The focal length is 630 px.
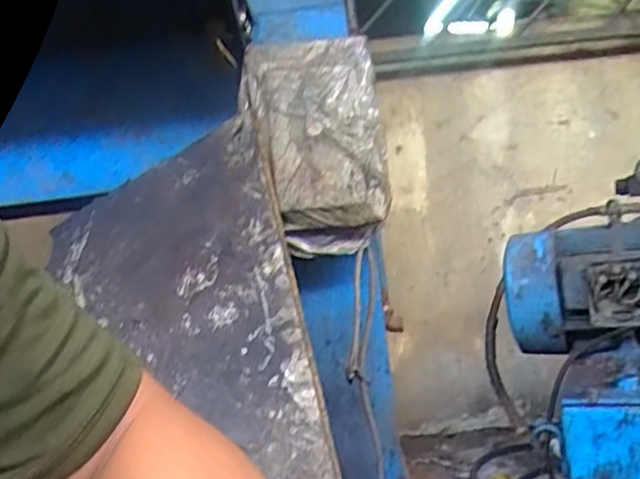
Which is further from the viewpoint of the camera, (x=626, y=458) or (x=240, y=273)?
(x=240, y=273)

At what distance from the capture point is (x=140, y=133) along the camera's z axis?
98.5 centimetres

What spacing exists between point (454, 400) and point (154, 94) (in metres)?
0.994

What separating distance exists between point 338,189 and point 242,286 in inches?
7.53

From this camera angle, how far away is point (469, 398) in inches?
57.83

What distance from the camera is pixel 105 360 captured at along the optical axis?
28.4cm

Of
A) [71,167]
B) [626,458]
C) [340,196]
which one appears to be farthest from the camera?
[71,167]

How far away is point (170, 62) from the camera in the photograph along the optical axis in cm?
93.4

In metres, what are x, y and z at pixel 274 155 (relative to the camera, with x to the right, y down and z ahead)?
(-0.065, -0.121, 0.903)

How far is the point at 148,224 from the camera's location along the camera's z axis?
0.963 metres

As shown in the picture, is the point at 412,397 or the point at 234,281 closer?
the point at 234,281

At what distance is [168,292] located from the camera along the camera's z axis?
36.15 inches

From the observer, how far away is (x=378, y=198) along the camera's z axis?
0.886 m

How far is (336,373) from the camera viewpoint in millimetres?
1036

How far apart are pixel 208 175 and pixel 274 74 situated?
0.175 metres

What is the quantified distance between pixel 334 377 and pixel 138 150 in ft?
1.600

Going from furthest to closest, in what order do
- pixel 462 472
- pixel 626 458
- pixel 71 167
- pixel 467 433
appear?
1. pixel 467 433
2. pixel 462 472
3. pixel 71 167
4. pixel 626 458

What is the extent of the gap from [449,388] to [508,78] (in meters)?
0.755

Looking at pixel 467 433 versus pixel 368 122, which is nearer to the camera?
pixel 368 122

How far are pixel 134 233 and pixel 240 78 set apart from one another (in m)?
0.292

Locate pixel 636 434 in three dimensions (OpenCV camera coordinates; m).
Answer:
(0.352, 0.217, 0.696)

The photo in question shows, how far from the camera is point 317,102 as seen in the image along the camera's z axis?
863mm

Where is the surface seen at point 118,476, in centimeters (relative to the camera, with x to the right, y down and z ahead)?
(-8.9, 10.4, 27.5)
